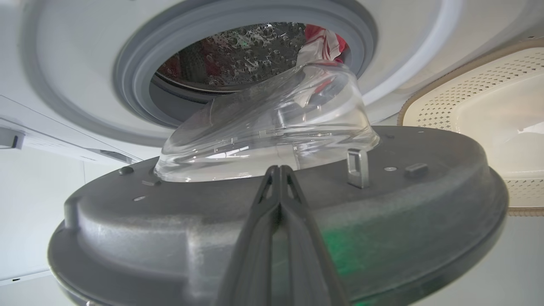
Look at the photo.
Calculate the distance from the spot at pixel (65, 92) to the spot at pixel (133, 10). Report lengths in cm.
roughly 12.1 cm
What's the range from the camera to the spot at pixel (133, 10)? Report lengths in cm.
roughly 13.0 cm
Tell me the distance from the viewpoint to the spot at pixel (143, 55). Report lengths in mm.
roughly 166 mm
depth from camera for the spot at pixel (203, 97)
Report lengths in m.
roughly 0.382 m
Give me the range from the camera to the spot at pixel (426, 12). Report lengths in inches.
roughly 6.3 in
